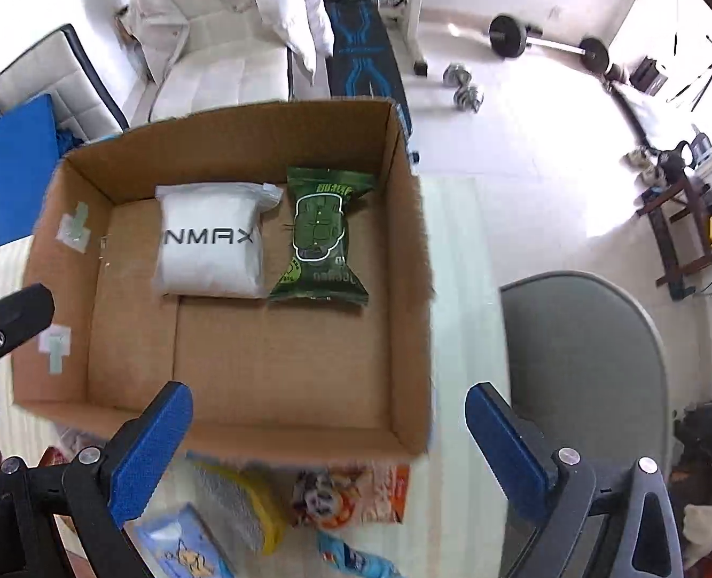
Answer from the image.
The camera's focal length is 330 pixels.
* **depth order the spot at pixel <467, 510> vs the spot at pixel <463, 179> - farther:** spot at pixel <463, 179>
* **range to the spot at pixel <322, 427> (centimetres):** 26
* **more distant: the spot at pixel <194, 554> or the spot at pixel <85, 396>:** spot at pixel <85, 396>
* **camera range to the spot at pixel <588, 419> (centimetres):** 21
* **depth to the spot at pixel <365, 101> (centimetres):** 22
